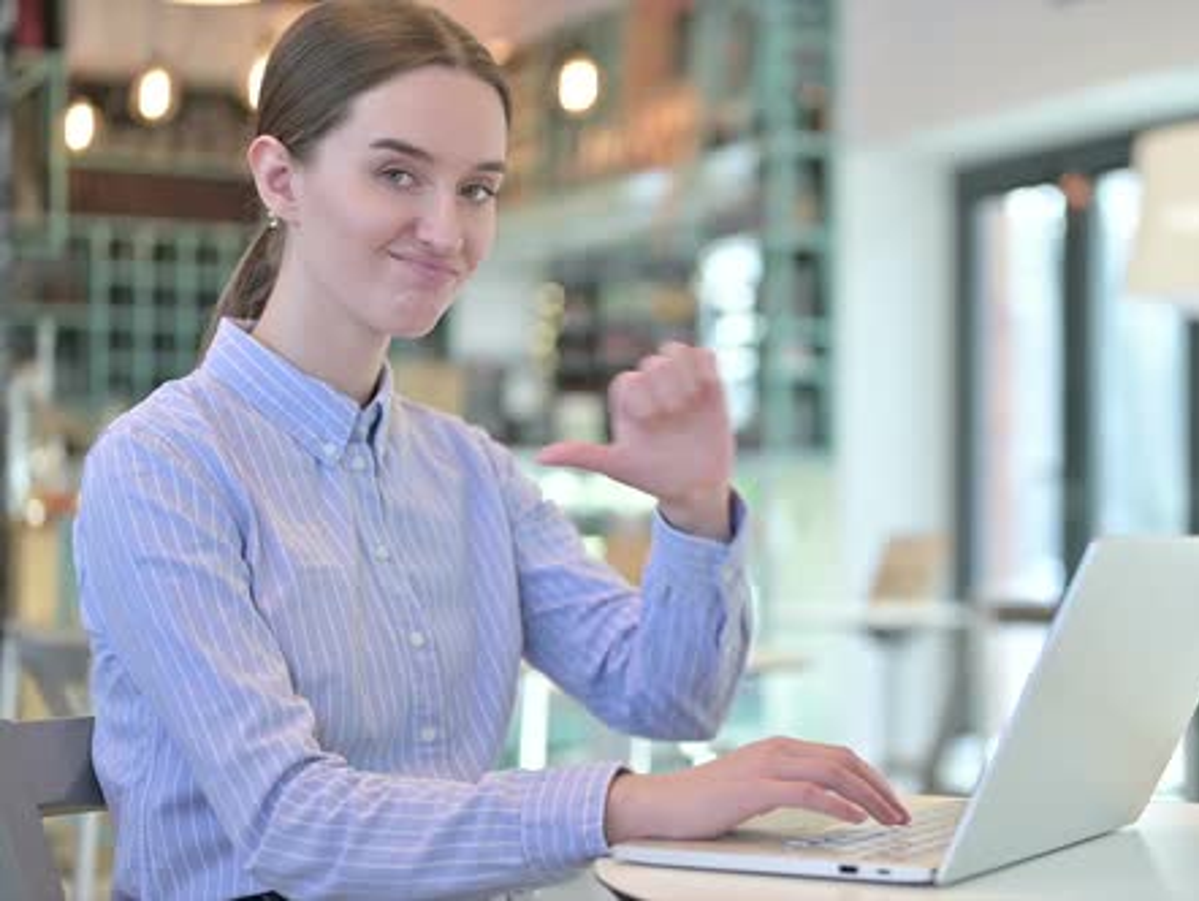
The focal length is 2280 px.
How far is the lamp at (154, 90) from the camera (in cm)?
598.8
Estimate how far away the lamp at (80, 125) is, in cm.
646.1
